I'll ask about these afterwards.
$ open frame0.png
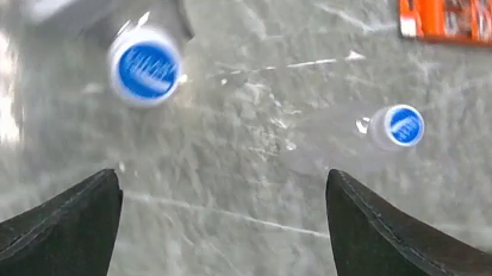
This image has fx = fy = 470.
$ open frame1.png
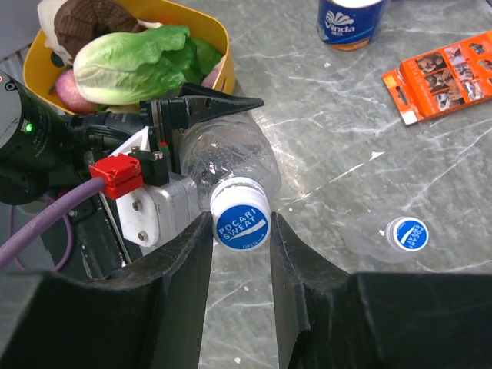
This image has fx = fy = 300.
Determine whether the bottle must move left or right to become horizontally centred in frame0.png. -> Left.
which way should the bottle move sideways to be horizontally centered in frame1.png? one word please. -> Left.
